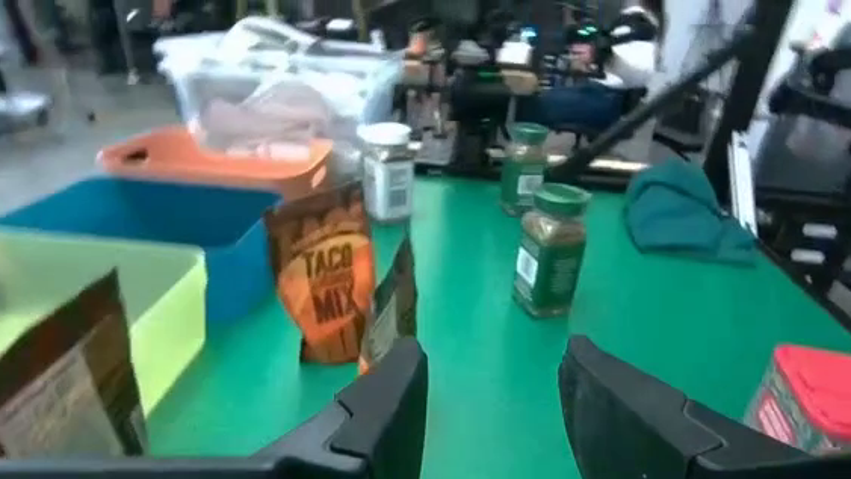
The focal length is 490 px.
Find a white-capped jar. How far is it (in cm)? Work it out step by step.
Pixel: (386, 136)
Edge pixels: (384, 122), (391, 220)
Span in the image = √((391 - 384)² + (220 - 122)²) = 98 px
Actual span ≈ 10.7 cm
Distance = focal length × actual span / span in the image = 490 × 10.7 / 98 = 53.5 cm
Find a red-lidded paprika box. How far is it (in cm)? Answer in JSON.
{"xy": [826, 408], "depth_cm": 23.2}
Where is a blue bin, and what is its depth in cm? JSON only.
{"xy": [204, 216], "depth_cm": 47.1}
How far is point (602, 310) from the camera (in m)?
0.438
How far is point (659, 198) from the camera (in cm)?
61.3
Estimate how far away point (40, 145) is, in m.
2.744
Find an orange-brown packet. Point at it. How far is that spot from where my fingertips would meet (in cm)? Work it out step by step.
Where the fingertips would meet: pixel (491, 362), depth ≈ 11.0 cm
Orange-brown packet: pixel (318, 228), depth ≈ 30.6 cm
Forward = object depth - fingertip depth = 30.6 - 11.0 = 19.6 cm
Right of the fingertips ≈ -9.0 cm
Down from the fingertips ≈ -4.9 cm
Straight-line distance = √(forward² + right² + down²) = √(19.6² + (-9.0)² + (-4.9)²) = 22.1 cm
